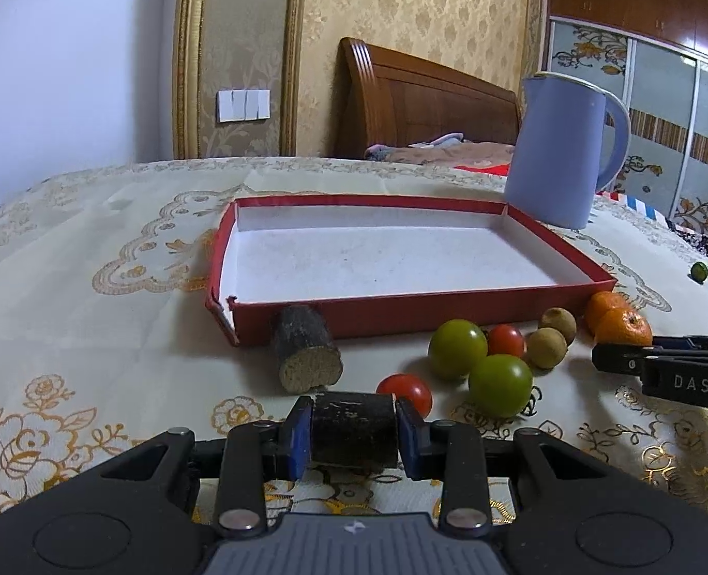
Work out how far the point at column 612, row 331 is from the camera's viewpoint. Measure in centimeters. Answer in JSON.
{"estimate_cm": 21.5}
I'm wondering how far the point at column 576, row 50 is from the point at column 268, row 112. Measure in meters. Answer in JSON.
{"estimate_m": 3.263}
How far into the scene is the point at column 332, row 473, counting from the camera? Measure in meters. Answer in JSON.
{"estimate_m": 0.147}
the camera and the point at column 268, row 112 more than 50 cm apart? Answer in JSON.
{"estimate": true}
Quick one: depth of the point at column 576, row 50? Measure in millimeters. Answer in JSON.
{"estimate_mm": 2639}
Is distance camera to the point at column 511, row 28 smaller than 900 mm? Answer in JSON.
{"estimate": false}
